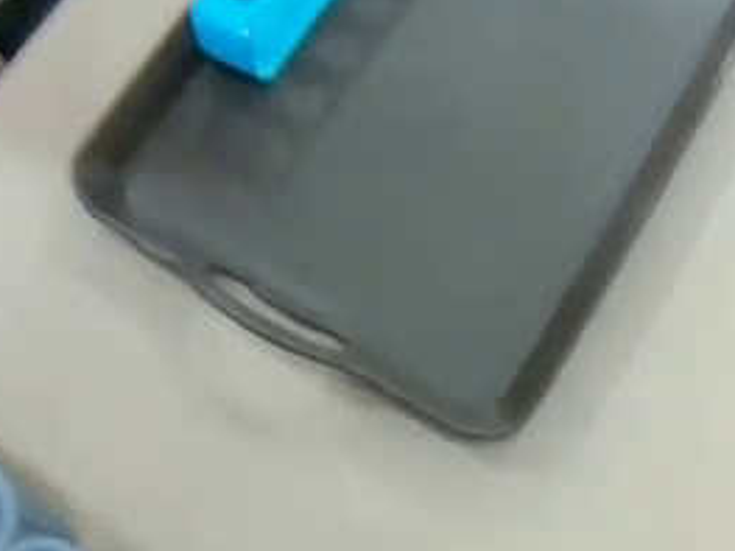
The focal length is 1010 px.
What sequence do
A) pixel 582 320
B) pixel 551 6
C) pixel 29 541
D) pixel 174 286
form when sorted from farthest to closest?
pixel 551 6 → pixel 174 286 → pixel 582 320 → pixel 29 541

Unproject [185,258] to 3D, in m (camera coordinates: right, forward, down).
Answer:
(-0.099, 0.549, -0.010)

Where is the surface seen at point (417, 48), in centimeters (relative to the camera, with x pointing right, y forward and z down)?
(3.1, 59.9, -13.6)

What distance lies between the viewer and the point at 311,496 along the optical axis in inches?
20.27

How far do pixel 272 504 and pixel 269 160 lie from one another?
0.639 ft

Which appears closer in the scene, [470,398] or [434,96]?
[470,398]

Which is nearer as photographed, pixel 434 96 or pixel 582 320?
pixel 582 320

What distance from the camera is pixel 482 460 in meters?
0.52

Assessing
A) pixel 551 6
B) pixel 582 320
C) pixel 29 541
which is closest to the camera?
pixel 29 541

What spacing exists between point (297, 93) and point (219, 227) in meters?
0.10

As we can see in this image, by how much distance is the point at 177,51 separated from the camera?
58.1cm

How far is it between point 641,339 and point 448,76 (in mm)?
188

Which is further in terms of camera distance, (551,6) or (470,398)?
(551,6)

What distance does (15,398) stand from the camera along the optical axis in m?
0.54

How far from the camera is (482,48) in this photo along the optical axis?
59.8 cm

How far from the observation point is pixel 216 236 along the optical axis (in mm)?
563

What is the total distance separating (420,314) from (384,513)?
0.11 m

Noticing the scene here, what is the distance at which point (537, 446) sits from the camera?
0.52 meters

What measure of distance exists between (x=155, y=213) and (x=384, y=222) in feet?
0.42

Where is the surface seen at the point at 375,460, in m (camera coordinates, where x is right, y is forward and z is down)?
(0.005, 0.521, 0.095)

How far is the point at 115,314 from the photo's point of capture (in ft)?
1.81

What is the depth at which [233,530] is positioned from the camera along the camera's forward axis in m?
0.51

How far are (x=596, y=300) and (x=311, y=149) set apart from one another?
0.600 feet
